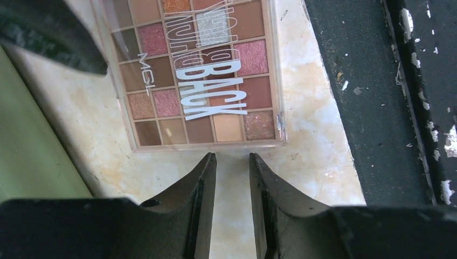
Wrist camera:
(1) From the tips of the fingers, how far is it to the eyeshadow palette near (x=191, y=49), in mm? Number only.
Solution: 73
